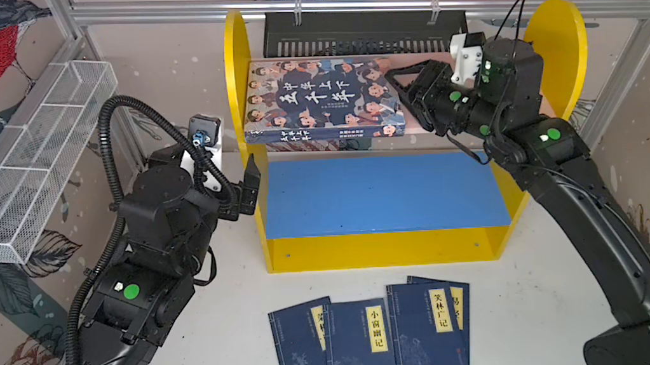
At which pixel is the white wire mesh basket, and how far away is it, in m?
(9, 217), 0.715 m
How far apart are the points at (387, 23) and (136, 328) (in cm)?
76.0
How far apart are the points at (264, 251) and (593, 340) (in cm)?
61.3
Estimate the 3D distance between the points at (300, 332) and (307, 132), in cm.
43.9
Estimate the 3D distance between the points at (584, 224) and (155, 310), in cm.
45.0
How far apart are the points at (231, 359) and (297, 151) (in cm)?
58.1
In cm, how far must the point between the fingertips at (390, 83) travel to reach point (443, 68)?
11.3
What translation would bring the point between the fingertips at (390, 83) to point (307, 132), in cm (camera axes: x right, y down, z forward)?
-12.4, 8.2, -4.3
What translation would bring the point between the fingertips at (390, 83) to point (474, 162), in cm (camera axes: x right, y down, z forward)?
10.5, 12.7, -8.2
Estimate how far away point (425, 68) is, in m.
0.64
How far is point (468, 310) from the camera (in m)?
0.93
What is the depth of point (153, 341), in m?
0.46
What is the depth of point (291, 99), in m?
0.71
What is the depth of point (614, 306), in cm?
48.3
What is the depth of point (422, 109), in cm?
63.4
